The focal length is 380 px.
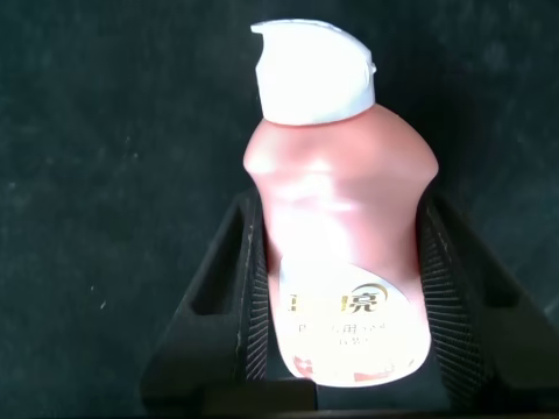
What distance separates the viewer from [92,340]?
153 millimetres

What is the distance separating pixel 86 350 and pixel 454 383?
0.139 m

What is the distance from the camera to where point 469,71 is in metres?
0.104

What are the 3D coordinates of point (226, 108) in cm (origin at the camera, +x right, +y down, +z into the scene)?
(-1.5, -2.9, 10.9)

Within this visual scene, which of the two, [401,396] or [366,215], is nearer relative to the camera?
[366,215]

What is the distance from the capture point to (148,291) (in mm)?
142

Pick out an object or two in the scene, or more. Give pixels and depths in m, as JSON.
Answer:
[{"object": "black cloth", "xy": [69, 174], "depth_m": 0.117}, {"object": "pink bottle", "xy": [337, 249], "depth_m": 0.101}]

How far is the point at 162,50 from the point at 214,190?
0.140 feet

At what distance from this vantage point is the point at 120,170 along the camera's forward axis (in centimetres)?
11.7

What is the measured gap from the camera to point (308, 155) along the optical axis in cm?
8.7

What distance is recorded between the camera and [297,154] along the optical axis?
88 mm

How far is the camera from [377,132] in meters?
0.089

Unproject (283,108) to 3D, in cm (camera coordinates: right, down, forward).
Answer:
(0.1, -2.3, 8.7)

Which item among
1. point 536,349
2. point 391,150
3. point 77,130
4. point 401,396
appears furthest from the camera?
point 401,396

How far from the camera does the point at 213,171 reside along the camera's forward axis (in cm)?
11.9

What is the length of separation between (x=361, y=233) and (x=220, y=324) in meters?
0.044

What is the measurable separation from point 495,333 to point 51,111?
0.122 m

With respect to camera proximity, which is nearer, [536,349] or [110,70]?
[536,349]
